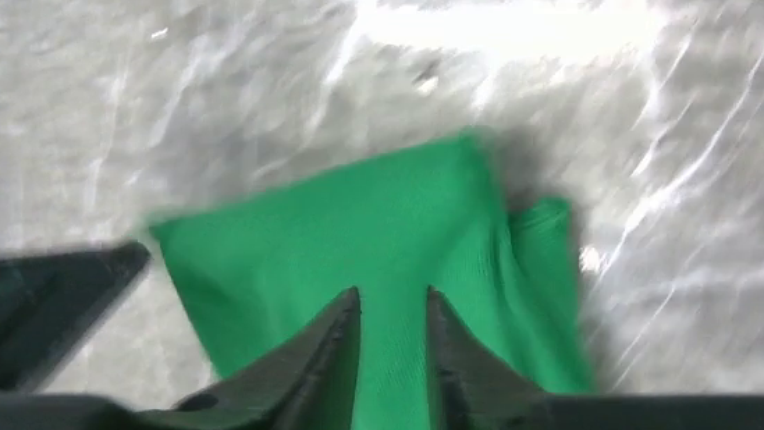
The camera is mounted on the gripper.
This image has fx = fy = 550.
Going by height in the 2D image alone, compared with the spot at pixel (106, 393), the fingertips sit higher.
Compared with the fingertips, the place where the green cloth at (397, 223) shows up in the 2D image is higher.
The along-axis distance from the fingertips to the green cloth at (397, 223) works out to 67 millimetres.
